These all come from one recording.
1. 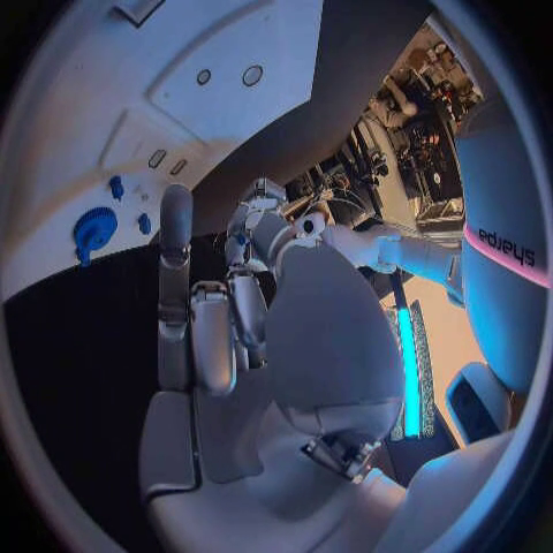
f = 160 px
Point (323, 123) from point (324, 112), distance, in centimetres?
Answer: 5 cm
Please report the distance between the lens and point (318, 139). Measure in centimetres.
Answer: 35 cm
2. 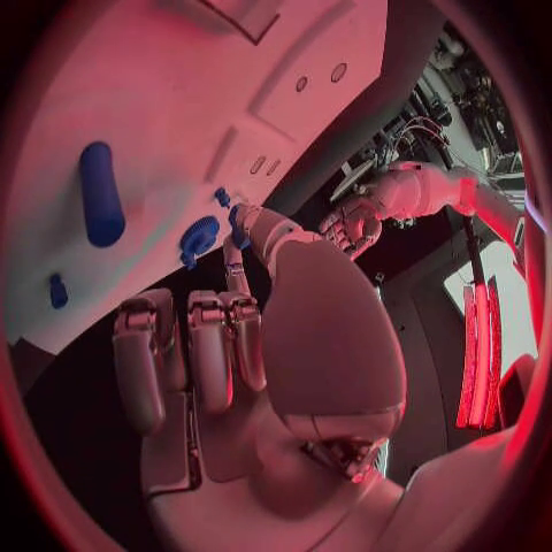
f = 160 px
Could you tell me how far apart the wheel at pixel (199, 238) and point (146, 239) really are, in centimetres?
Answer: 7 cm
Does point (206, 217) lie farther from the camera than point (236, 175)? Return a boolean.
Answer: True
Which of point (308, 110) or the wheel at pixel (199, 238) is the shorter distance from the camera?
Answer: Point (308, 110)
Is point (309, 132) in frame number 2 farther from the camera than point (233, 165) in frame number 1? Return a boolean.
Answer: False
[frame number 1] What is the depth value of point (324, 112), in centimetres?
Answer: 23 cm
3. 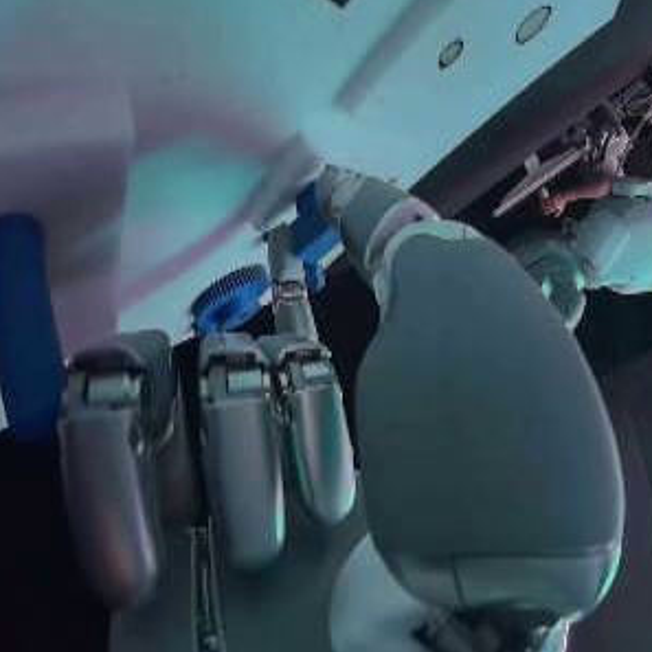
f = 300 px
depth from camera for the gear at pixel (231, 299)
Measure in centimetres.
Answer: 20 cm
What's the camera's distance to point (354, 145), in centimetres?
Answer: 13 cm
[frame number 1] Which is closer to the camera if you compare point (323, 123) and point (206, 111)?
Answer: Point (206, 111)
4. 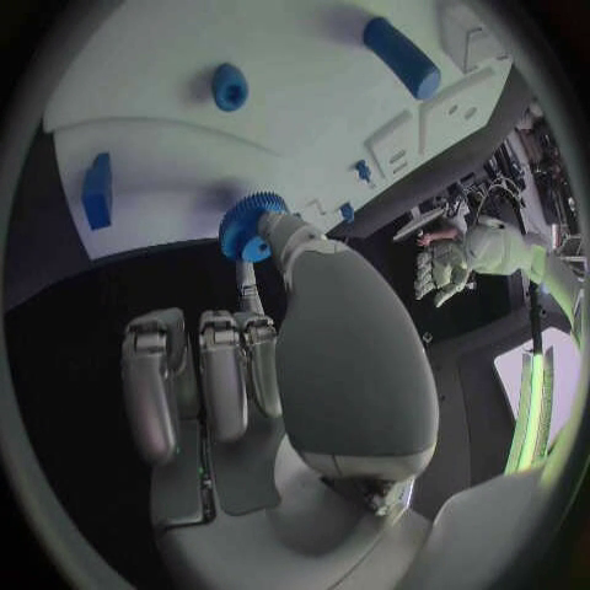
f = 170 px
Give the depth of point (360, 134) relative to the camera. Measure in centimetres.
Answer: 12 cm
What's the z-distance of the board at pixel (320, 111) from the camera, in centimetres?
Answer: 8 cm
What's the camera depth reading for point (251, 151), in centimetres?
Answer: 10 cm
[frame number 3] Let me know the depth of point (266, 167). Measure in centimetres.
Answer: 12 cm
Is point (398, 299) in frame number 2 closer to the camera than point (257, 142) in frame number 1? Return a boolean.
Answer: False
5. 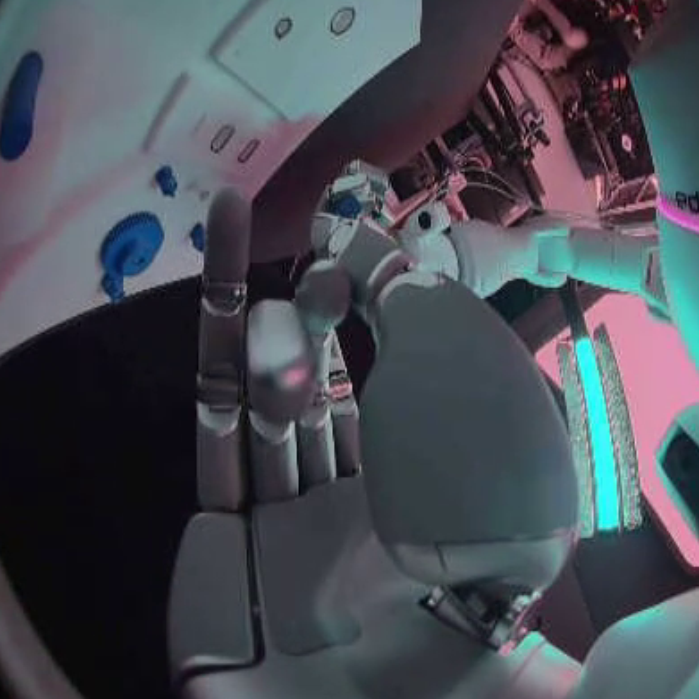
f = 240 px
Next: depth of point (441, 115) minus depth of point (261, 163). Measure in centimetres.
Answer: 18 cm
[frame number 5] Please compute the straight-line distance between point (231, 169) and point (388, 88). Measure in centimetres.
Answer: 21 cm
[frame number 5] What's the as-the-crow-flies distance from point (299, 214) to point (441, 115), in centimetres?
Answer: 36 cm
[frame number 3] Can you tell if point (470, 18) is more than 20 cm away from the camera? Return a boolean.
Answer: False
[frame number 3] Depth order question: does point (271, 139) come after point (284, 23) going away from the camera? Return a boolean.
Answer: True
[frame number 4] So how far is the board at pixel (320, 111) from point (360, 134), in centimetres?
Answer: 6 cm
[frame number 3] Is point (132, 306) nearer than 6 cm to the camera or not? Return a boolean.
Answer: False
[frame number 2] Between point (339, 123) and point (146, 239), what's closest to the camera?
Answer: Point (146, 239)
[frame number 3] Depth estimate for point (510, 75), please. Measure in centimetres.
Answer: 13 cm
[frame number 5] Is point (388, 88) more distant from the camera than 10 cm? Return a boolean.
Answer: True
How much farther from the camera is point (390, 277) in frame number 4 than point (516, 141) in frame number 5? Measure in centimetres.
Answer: 174 cm
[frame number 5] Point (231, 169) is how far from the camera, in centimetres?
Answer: 19 cm
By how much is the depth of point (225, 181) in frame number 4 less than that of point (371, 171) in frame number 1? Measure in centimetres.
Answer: 36 cm
